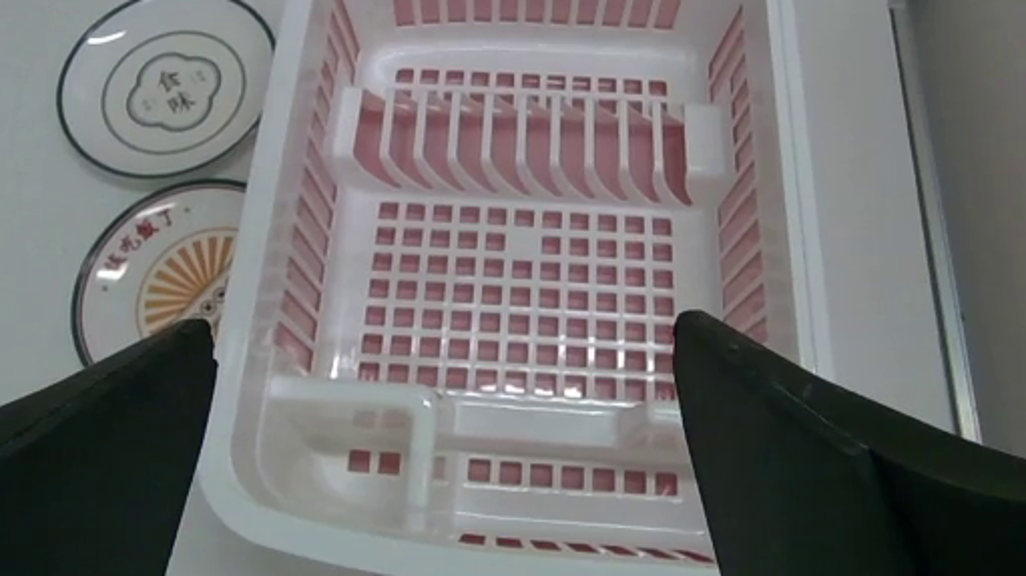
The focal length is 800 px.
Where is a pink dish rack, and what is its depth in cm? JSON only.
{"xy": [535, 151], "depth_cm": 58.8}
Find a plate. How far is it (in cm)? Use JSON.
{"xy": [165, 81], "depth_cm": 64.4}
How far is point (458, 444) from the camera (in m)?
0.497
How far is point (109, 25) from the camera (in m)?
0.658
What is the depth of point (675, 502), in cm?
49.2
